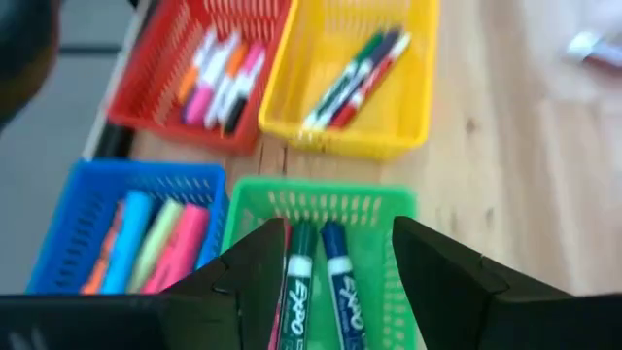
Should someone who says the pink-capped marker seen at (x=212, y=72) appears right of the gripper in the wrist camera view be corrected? yes
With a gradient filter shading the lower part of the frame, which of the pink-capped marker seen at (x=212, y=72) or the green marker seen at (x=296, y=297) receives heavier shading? the green marker
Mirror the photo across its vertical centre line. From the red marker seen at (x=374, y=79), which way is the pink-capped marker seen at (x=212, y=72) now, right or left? right
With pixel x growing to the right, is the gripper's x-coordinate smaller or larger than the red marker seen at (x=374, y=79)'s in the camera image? smaller
